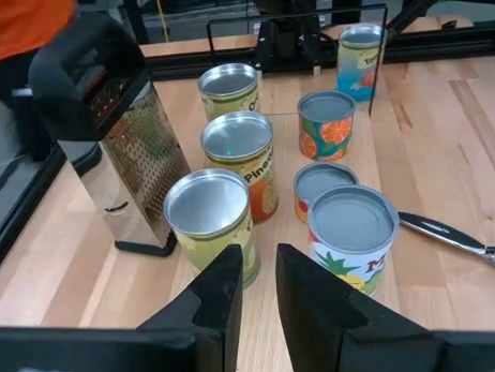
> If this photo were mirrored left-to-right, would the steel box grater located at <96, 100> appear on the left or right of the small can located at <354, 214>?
Right
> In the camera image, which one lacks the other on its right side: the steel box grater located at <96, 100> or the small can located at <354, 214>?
The small can
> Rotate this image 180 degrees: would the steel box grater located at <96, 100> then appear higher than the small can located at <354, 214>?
No
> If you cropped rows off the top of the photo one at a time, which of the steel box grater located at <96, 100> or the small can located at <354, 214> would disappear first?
The steel box grater
